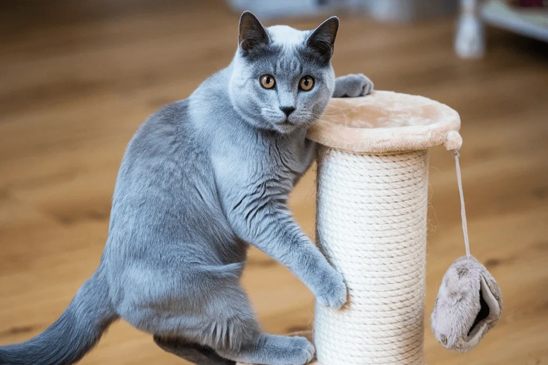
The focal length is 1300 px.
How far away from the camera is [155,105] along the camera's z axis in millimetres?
5454

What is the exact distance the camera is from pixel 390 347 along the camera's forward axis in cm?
240

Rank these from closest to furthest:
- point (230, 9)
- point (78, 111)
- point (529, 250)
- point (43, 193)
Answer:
point (529, 250)
point (43, 193)
point (78, 111)
point (230, 9)

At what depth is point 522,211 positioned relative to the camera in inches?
157

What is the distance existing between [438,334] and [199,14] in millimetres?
5876

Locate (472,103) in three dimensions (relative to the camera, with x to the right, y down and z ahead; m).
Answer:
(0.82, -0.32, 5.35)

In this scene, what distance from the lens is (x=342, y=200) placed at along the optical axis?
2351mm

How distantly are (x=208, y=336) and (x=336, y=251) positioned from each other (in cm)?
28

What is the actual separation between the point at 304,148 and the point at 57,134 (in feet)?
9.13

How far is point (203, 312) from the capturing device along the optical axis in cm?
228

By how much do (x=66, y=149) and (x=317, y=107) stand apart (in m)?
2.72

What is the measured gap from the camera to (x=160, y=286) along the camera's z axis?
225cm

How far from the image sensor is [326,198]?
7.97 feet

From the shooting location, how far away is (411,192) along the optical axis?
233 centimetres

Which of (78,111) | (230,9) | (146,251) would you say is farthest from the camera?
(230,9)

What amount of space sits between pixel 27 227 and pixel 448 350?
155 centimetres

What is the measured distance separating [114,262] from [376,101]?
626 mm

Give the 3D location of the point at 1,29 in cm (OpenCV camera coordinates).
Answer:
(-154, -86, 735)

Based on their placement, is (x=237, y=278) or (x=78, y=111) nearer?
(x=237, y=278)

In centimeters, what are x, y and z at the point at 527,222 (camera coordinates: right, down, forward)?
(76, 12, 390)

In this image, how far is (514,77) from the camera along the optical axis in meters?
5.79

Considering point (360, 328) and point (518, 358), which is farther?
point (518, 358)

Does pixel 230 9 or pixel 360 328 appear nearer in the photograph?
pixel 360 328
